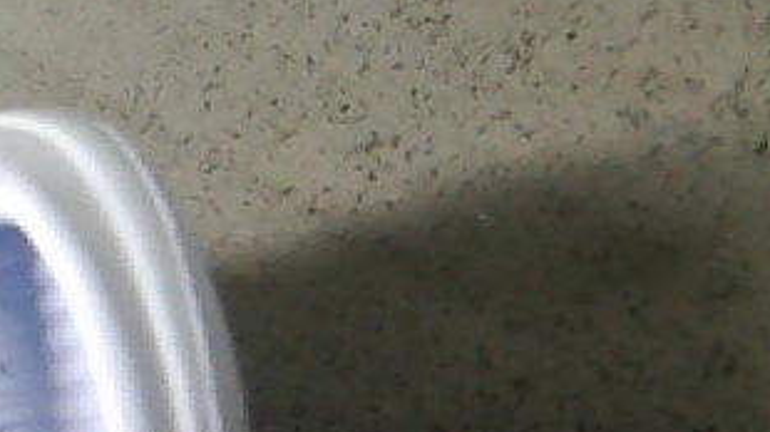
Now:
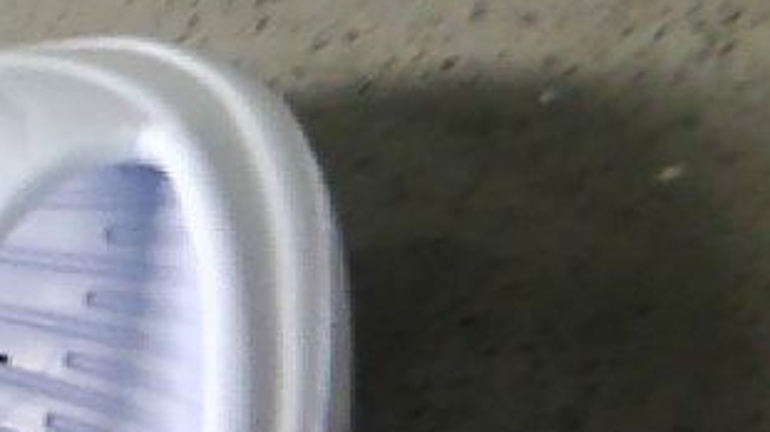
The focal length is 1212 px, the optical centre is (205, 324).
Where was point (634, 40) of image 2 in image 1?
[469, 79]
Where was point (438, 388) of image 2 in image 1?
[355, 347]
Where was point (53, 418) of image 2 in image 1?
moved
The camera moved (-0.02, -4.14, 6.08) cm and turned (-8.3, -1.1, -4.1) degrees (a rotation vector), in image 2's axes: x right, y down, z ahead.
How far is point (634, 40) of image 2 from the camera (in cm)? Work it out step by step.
Same point in image 1: (469, 79)
Lens distortion: small
With the camera's turn undone = (469, 79) rotated by (8.3, 1.1, 4.1) degrees = (529, -90)
Disparity in y = -90 - 40 = -130 px
Pixels from centre = -90 - 324 = -414 px
Depth = (focal length × move down - pixels from centre × move ahead) / disparity = (1212 × (-4.14) - (-414) × 6.08) / (-130) = (-5017.68 - (-2517.12)) / (-130) = -2500.56 / (-130) = 19.2 cm
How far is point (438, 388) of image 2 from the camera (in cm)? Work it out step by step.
Same point in image 1: (355, 347)
Lens distortion: small
With the camera's turn undone = (355, 347) rotated by (8.3, 1.1, 4.1) degrees = (384, 182)
Disparity in y = 182 - 388 = -206 px
Pixels from centre = 182 - 324 = -142 px
Depth = (focal length × move down - pixels from centre × move ahead) / disparity = (1212 × (-4.14) - (-142) × 6.08) / (-206) = (-5017.68 - (-863.36)) / (-206) = -4154.32 / (-206) = 20.2 cm
